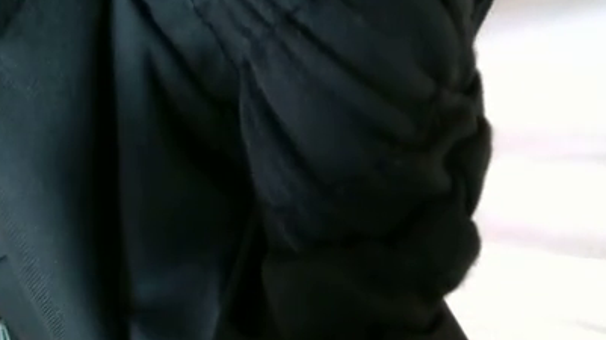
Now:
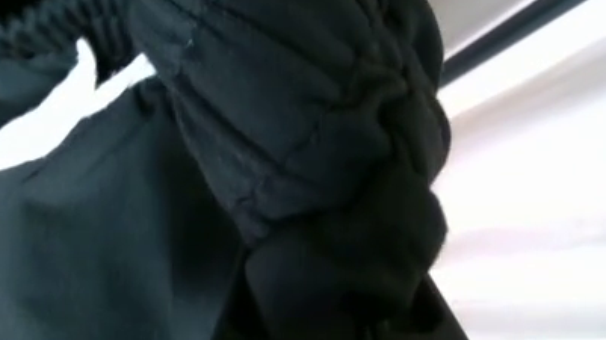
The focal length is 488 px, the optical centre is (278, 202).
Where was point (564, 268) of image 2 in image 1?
[542, 178]
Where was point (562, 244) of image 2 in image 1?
[550, 153]
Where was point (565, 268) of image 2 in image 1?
[544, 178]
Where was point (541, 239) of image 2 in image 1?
[530, 144]
